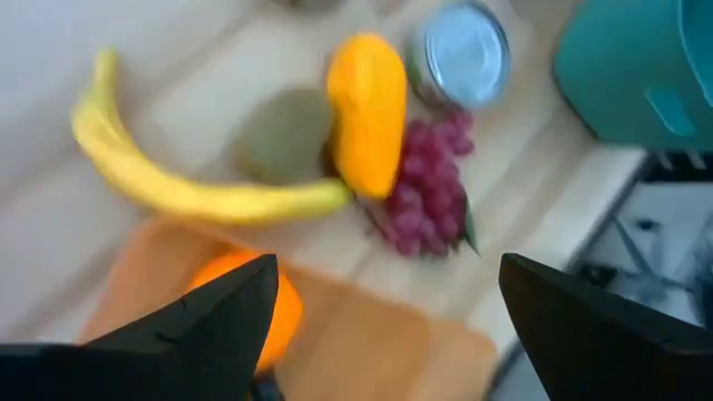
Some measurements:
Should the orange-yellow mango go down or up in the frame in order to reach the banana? down
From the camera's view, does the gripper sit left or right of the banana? right
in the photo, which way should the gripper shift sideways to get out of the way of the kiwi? right
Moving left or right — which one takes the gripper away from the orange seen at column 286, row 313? right
